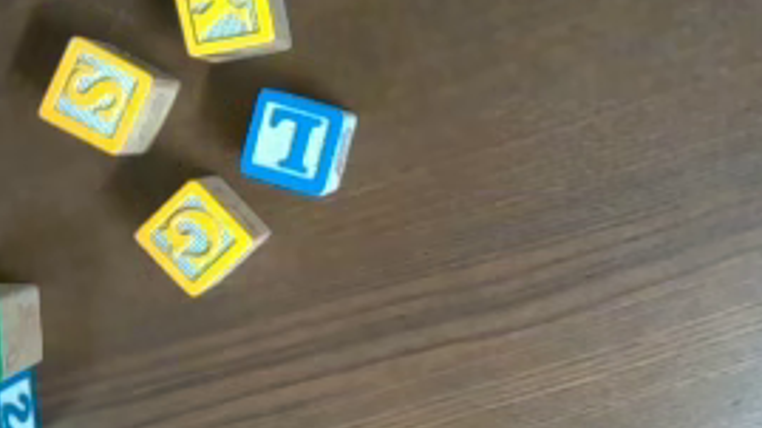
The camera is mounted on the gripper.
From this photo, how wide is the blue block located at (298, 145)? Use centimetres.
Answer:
About 3.3 centimetres
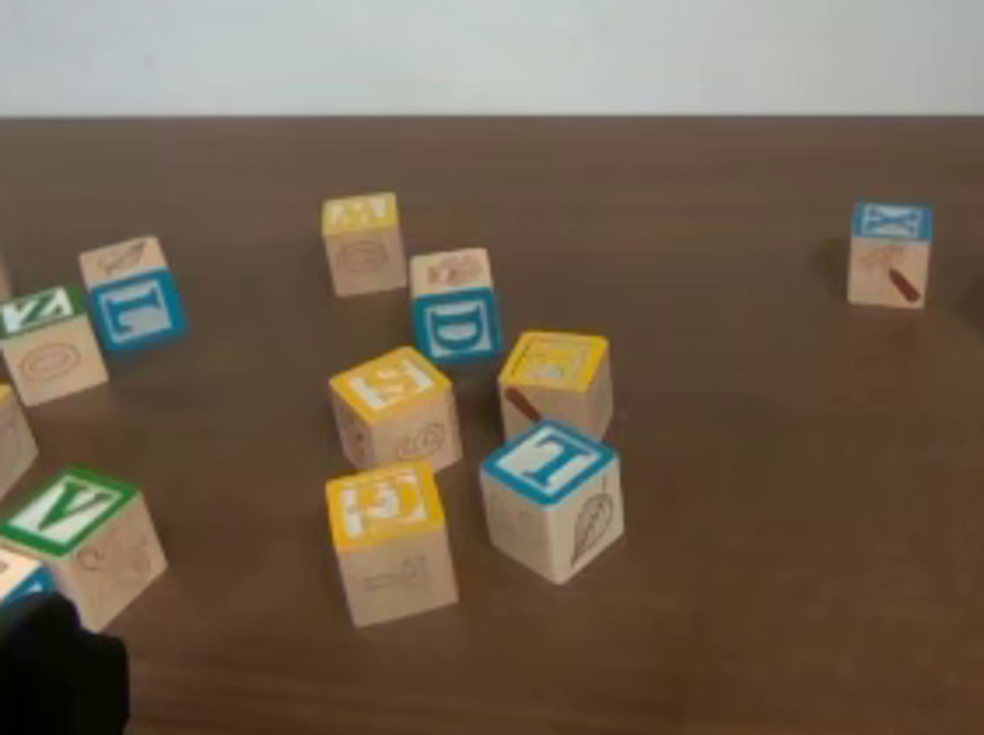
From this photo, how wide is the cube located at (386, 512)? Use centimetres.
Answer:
About 3.0 centimetres
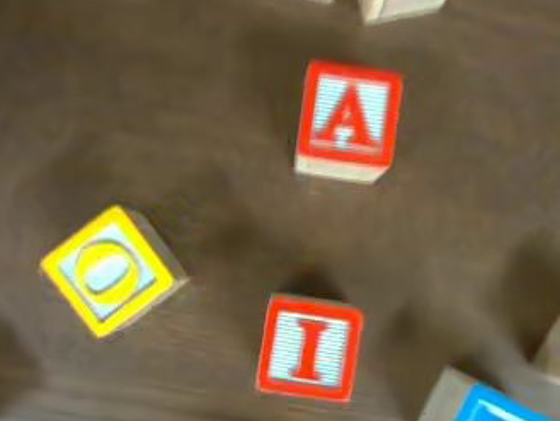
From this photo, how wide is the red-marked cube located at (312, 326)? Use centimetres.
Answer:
About 3.1 centimetres
